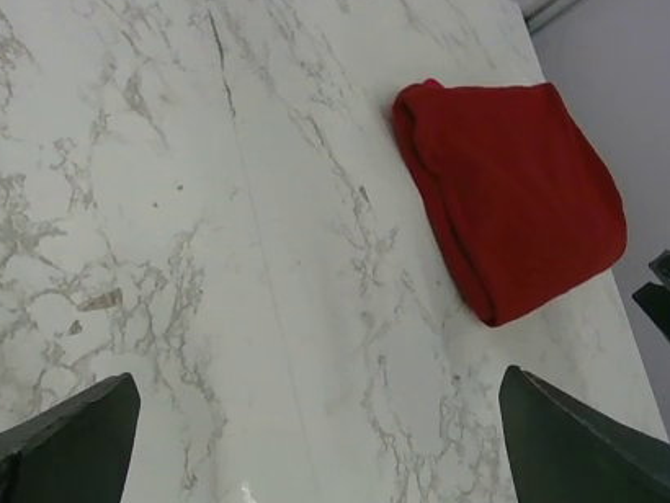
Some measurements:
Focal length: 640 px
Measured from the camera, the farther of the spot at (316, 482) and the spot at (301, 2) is the spot at (301, 2).
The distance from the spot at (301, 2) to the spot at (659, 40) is 19.6 in.
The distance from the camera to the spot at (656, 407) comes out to 28.2 in.
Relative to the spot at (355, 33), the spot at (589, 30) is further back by 11.3 in.
